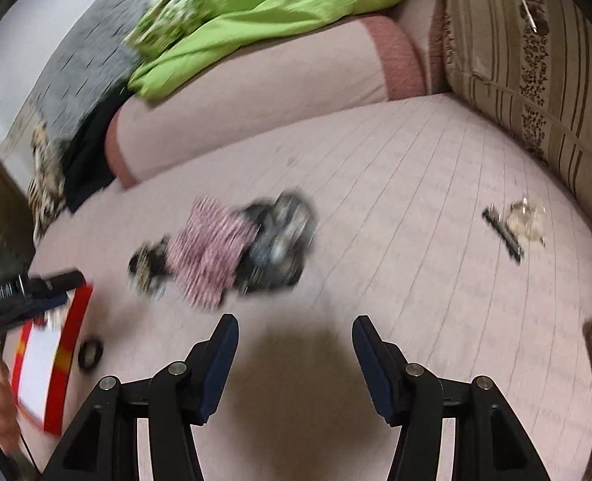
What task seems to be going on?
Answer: Possibly tidying up scattered items
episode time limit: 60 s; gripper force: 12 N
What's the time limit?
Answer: 60 s
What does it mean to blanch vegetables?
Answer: Boil briefly, then chill in ice water
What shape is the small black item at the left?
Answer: It is ring-shaped.
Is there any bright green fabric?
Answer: Yes, at the top
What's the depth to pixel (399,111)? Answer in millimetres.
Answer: roughly 384 mm
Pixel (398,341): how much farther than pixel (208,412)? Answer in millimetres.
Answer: roughly 95 mm
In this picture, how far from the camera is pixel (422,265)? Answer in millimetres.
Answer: roughly 192 mm
